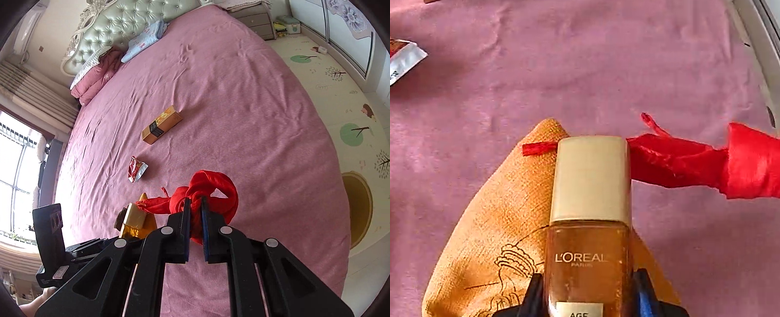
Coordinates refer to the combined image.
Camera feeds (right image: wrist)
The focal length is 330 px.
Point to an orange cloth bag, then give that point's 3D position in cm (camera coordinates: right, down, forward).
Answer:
(476, 249), at (-4.6, 3.8, 12.9)

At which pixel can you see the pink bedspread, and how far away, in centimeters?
(640, 32), 33.9 centimeters

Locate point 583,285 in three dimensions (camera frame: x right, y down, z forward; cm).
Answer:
(-0.1, 4.0, 9.9)

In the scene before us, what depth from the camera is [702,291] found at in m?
0.267

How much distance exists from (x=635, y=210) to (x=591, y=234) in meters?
0.167

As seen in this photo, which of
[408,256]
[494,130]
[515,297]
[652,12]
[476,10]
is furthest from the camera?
[652,12]

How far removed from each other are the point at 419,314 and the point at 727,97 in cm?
38.5

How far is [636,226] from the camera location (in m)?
0.263

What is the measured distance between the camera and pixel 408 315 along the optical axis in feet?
0.581

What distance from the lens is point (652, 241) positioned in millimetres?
263

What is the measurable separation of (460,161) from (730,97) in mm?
315

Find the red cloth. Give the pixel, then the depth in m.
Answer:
(735,164), 0.153 m

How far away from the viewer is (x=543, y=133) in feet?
0.496

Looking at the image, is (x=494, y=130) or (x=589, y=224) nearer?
(x=589, y=224)

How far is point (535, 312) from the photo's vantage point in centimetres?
9.2

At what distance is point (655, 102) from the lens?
12.37 inches

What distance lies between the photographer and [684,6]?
1.289 ft

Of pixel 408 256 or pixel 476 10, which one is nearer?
pixel 408 256

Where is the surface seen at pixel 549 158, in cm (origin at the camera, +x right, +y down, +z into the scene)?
(-1.5, 0.0, 14.1)
